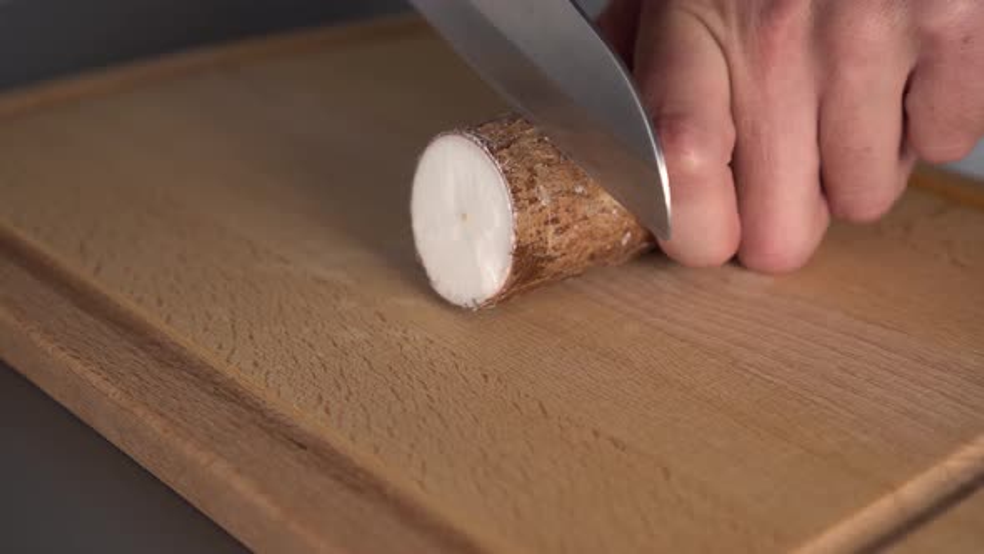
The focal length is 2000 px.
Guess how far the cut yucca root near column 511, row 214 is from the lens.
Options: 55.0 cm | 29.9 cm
55.0 cm
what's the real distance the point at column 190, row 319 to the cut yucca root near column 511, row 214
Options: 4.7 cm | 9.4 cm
9.4 cm
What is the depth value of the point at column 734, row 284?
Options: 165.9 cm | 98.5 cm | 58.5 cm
58.5 cm
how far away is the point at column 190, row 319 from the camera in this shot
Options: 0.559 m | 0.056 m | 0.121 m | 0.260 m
0.559 m
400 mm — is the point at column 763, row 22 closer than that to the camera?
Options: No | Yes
No
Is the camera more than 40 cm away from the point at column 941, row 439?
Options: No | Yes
Yes
